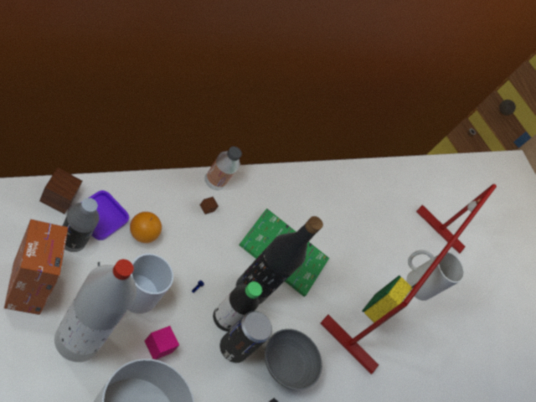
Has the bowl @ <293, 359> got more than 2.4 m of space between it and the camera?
No
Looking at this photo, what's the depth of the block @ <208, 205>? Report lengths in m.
1.71 m
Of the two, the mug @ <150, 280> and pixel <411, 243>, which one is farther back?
Pixel <411, 243>
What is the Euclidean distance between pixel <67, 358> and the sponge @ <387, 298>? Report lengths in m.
0.66 m
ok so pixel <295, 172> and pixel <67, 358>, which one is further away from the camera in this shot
Pixel <295, 172>
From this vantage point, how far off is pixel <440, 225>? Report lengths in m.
2.03 m
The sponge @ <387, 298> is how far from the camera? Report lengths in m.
1.61 m
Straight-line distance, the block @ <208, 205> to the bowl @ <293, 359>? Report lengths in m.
0.39 m
